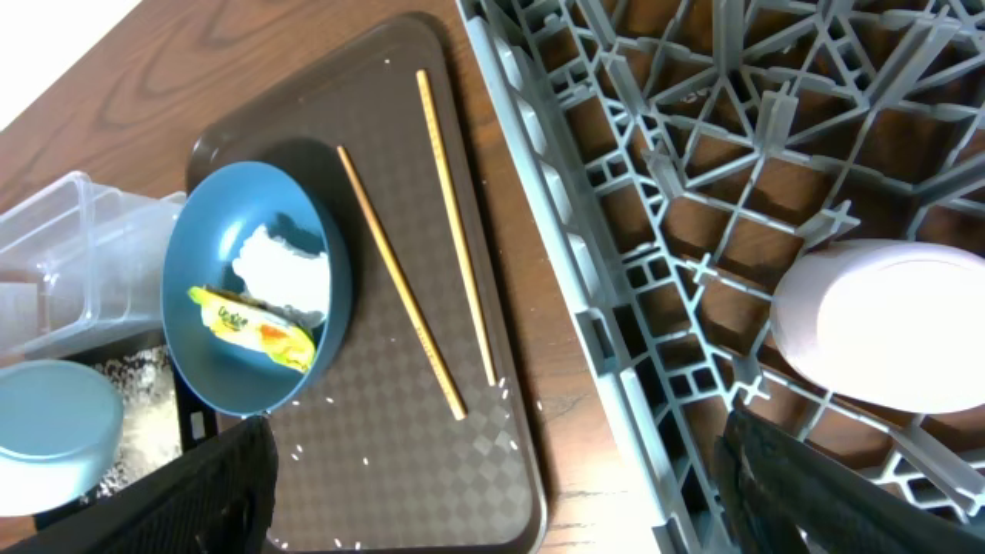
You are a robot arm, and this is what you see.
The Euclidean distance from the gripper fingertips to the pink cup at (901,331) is 15.5 cm.
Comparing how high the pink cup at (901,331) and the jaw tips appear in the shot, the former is higher.
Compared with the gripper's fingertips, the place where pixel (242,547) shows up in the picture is lower.
